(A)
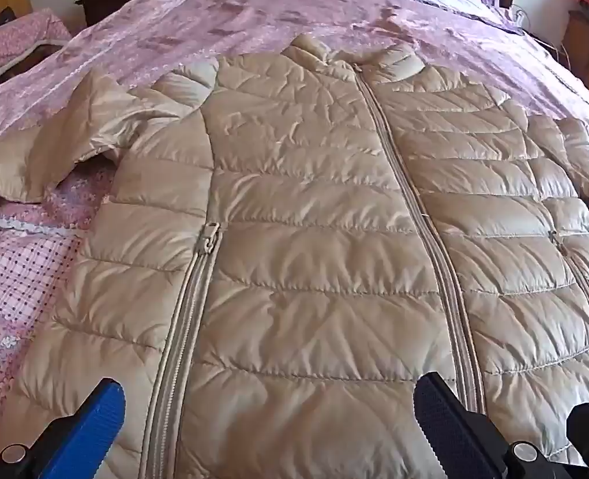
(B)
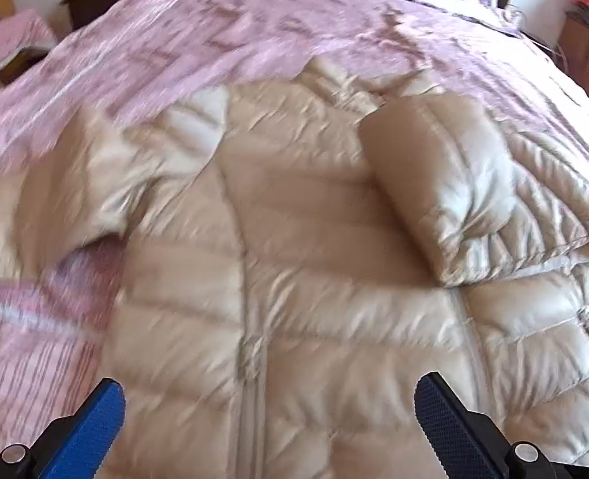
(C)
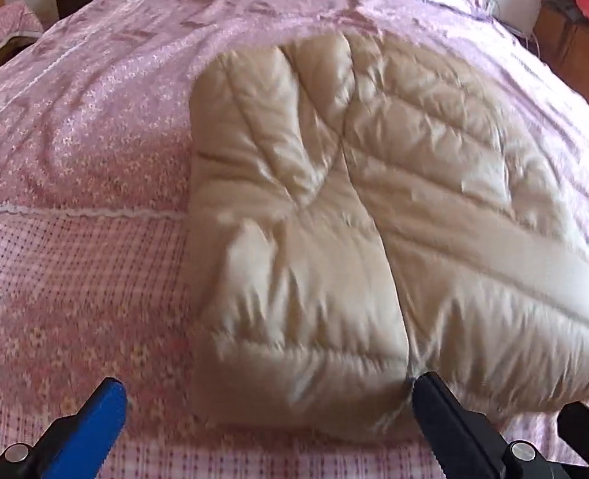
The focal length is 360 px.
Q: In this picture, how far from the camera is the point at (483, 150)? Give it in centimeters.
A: About 16.3cm.
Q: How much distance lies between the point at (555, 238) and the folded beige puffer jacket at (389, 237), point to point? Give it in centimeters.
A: About 9.4cm.
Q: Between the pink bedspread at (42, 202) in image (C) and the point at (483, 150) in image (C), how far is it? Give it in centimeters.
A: About 31.8cm.
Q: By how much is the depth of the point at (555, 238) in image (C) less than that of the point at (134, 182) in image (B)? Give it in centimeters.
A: 8.7cm.
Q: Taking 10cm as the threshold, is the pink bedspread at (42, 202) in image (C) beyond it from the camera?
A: Yes.
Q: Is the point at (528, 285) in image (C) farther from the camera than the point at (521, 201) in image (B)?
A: No.
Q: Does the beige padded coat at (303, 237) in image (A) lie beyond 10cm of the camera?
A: Yes.
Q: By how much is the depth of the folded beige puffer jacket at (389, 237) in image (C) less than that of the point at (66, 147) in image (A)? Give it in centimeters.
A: 11.2cm.
